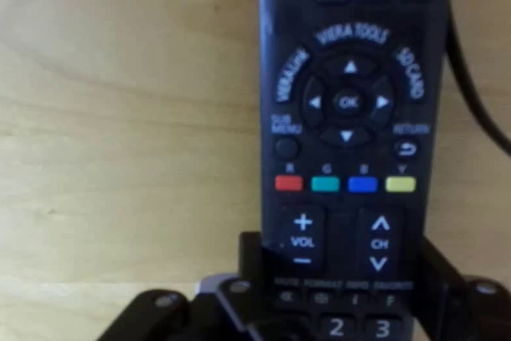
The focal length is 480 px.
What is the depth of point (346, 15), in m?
0.119
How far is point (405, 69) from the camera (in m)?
0.123
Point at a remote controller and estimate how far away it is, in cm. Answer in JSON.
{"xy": [353, 32], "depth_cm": 12.1}
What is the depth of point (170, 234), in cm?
17.9
